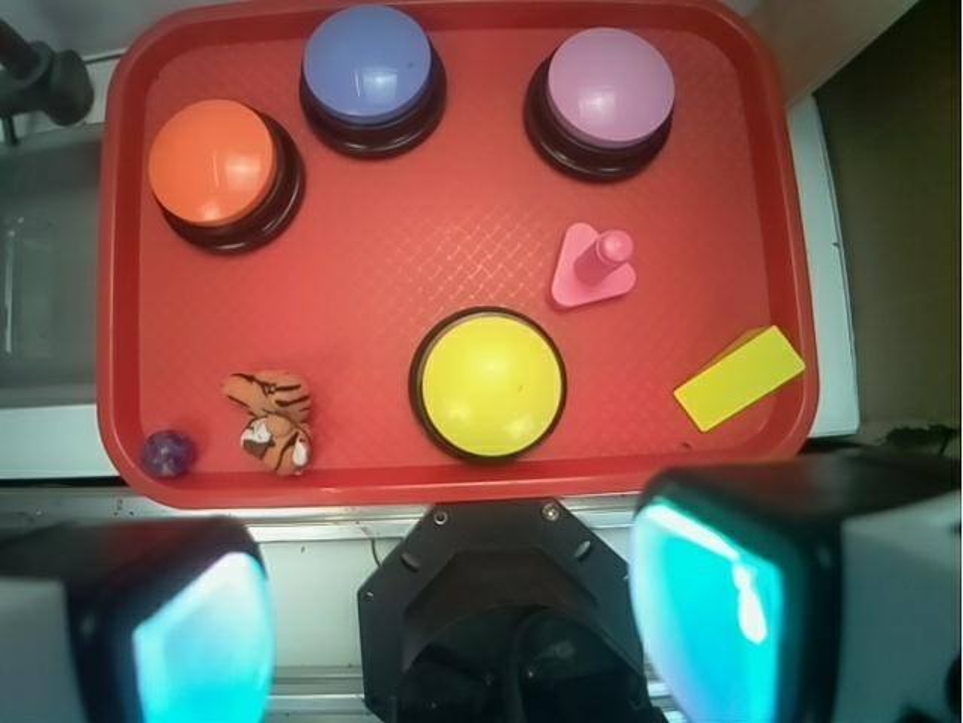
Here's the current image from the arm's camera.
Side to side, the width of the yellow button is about 80 mm.
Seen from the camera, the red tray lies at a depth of 286 mm.
